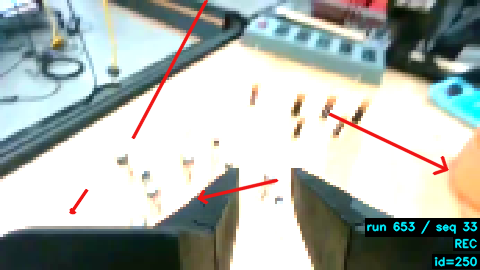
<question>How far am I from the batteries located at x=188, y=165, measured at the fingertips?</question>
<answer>0.173 m away.</answer>
